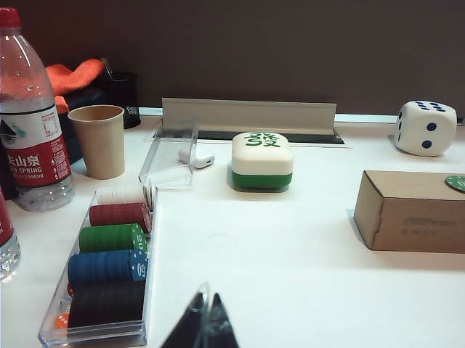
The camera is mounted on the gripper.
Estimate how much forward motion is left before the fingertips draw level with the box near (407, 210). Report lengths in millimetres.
about 218 mm

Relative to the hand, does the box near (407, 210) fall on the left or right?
right

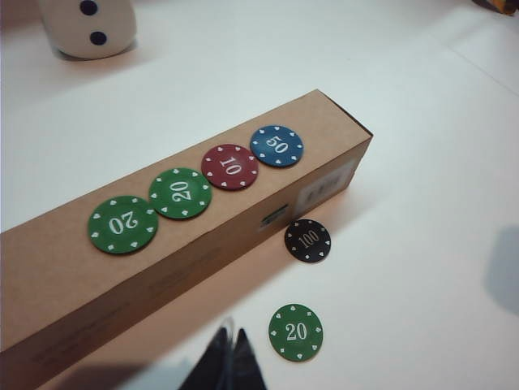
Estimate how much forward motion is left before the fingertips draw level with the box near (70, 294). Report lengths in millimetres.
about 78 mm

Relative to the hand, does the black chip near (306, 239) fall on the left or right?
right

